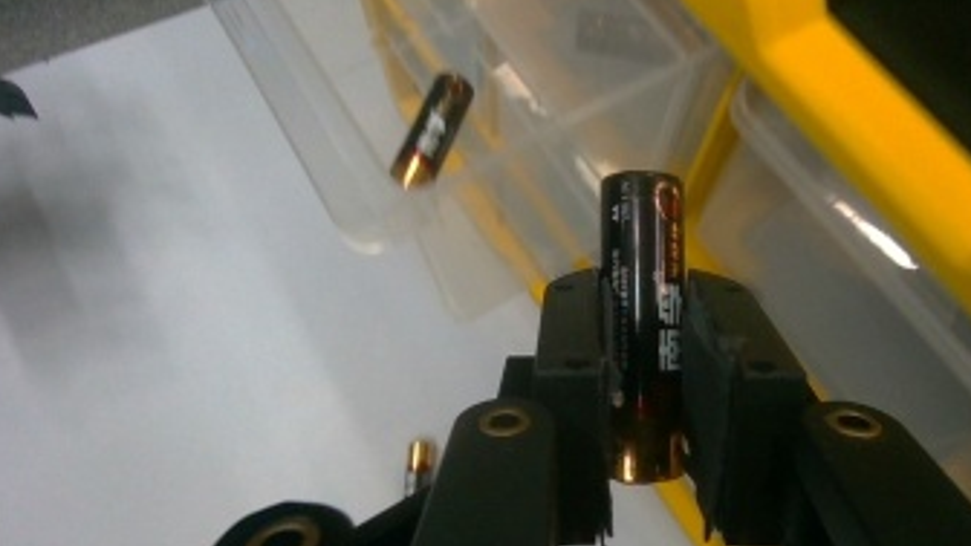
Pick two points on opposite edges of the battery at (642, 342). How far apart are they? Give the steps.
True size ≈ 5.0 cm
Edge pixels: (642, 171), (642, 481)
Apparent size = 481 - 171 = 310 px
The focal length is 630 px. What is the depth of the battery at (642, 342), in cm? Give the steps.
Distance from the camera = focal length * true size / apparent size = 630 * 5.0 / 310 = 10.2 cm
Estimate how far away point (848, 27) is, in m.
0.117
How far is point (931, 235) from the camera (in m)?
0.107
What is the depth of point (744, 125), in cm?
14.2
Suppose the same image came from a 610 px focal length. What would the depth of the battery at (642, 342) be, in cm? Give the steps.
Distance from the camera = focal length * true size / apparent size = 610 * 5.0 / 310 = 9.8 cm
